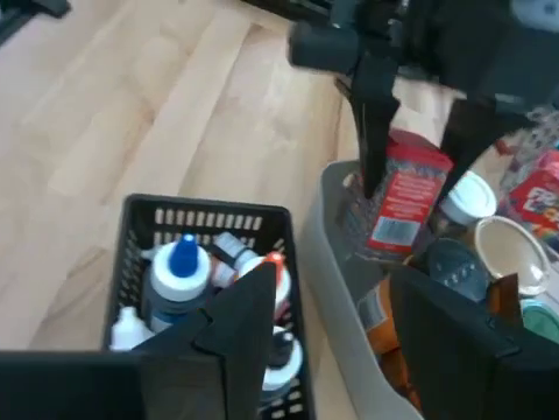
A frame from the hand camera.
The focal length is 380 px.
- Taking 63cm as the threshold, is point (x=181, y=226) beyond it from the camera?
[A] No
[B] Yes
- [A]
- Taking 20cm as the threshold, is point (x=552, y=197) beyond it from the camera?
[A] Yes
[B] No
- [A]
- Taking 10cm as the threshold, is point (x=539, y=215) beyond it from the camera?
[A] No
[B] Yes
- [B]
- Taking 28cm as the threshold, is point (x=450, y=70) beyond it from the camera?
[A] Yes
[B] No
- [B]
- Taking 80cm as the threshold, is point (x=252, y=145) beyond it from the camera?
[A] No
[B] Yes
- [A]
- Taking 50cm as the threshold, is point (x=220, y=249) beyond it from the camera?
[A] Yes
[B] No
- [B]
